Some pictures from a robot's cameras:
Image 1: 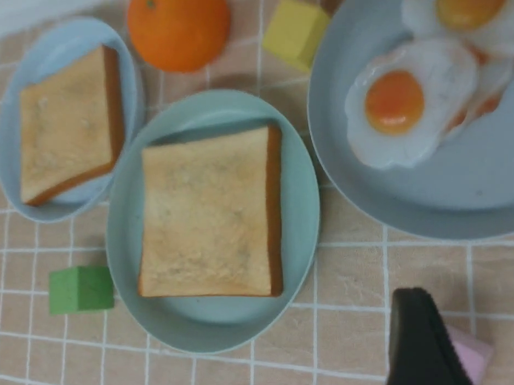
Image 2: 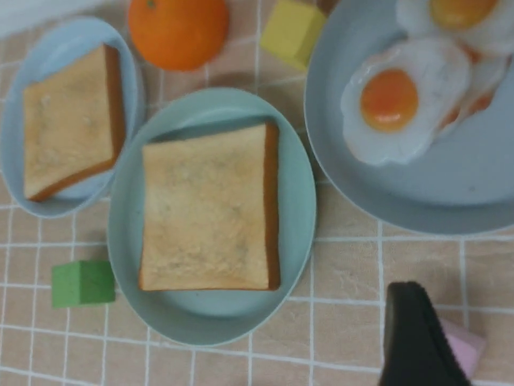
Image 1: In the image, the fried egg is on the right.
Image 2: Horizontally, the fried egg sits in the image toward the right.
